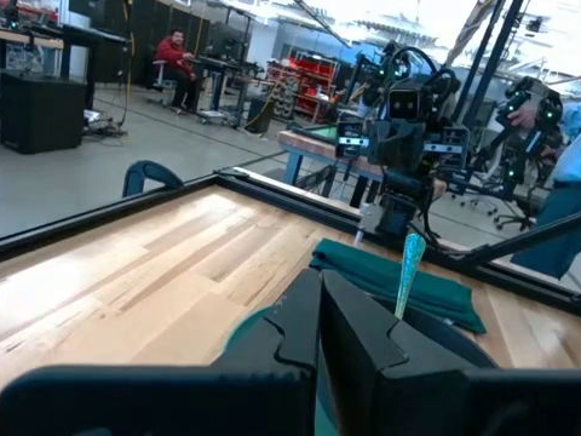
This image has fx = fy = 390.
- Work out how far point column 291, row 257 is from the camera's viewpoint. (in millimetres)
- Estimated at 589 millimetres.
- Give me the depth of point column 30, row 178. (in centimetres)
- Estimated at 258 centimetres.
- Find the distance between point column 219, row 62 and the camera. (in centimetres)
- I'd estimate 478 centimetres.
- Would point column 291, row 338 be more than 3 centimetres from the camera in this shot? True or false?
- True.
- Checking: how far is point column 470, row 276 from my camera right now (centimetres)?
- Somewhere near 70 centimetres.
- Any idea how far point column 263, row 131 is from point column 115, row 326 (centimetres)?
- approx 488 centimetres
